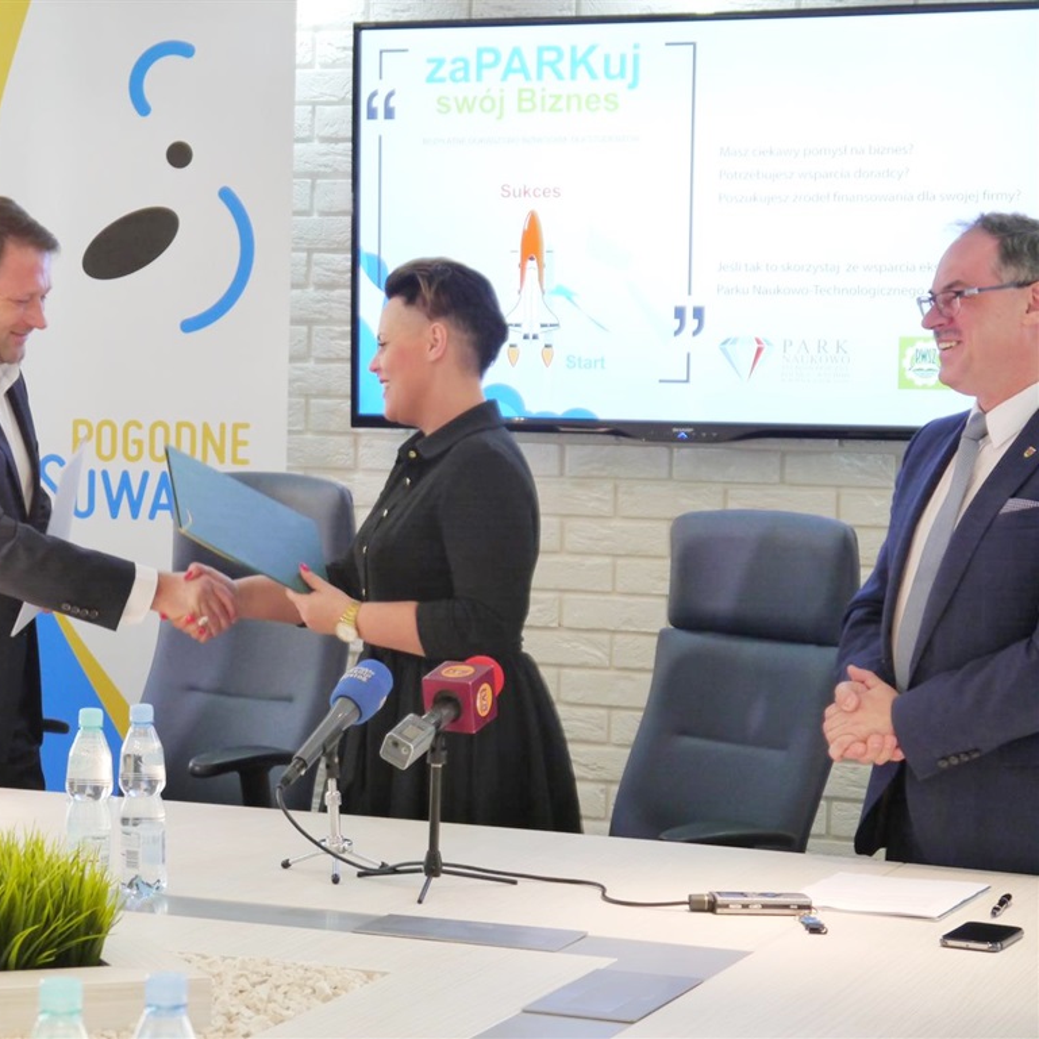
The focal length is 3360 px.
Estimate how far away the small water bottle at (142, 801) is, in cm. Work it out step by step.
Endpoints: (142, 703), (142, 899)
True size ≈ 25.1 cm
Apparent size = 899 - 703 = 196 px
Distance from the camera = focal length · true size / apparent size = 3360 · 25.1 / 196 = 430.3 cm
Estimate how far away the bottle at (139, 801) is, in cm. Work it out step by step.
Endpoints: (142, 703), (142, 899)
True size ≈ 25.1 cm
Apparent size = 899 - 703 = 196 px
Distance from the camera = focal length · true size / apparent size = 3360 · 25.1 / 196 = 430.3 cm
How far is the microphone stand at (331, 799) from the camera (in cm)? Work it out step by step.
Endpoints: (328, 749), (373, 869)
True size ≈ 17.0 cm
Apparent size = √((373 - 328)² + (869 - 749)²) = 128 px
Distance from the camera = focal length · true size / apparent size = 3360 · 17.0 / 128 = 446.2 cm
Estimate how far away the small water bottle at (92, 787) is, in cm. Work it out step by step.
Endpoints: (90, 706), (87, 853)
True size ≈ 18.6 cm
Apparent size = √((90 - 87)² + (853 - 706)²) = 147 px
Distance from the camera = focal length · true size / apparent size = 3360 · 18.6 / 147 = 425.1 cm
